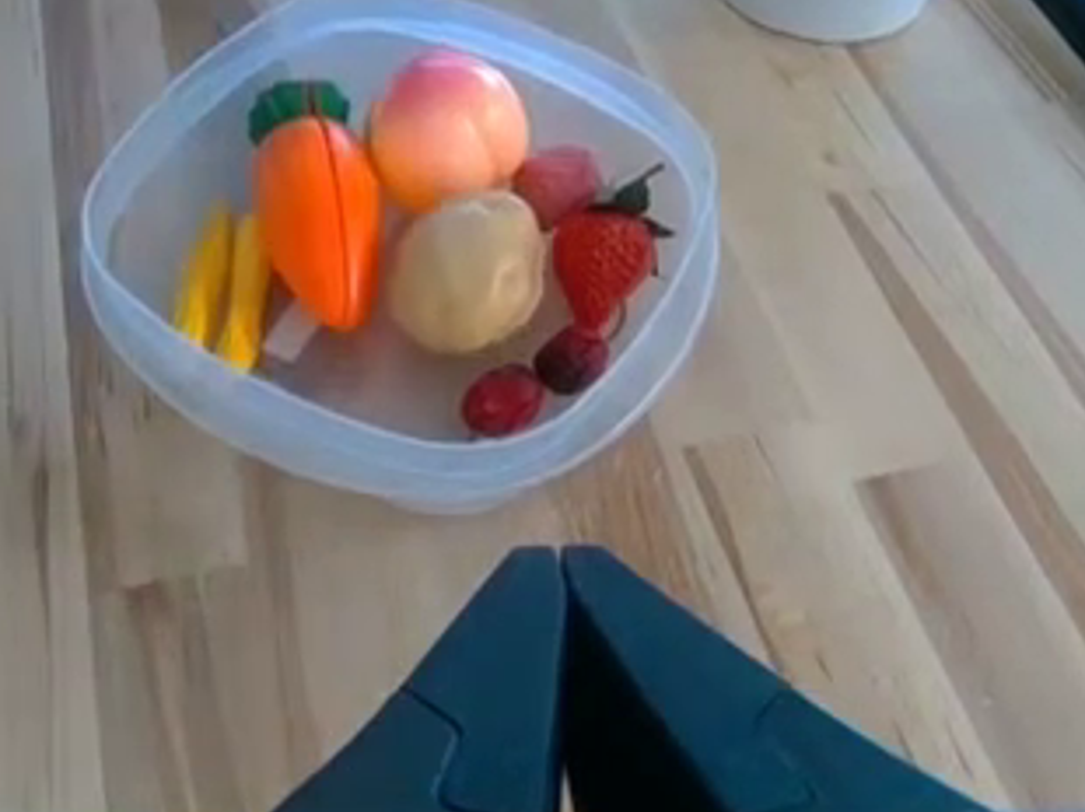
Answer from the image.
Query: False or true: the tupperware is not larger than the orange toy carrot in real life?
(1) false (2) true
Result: (1) false
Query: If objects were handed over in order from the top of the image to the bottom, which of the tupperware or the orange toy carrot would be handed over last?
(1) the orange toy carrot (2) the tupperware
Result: (2) the tupperware
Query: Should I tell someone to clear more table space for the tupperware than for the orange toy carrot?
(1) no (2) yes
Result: (2) yes
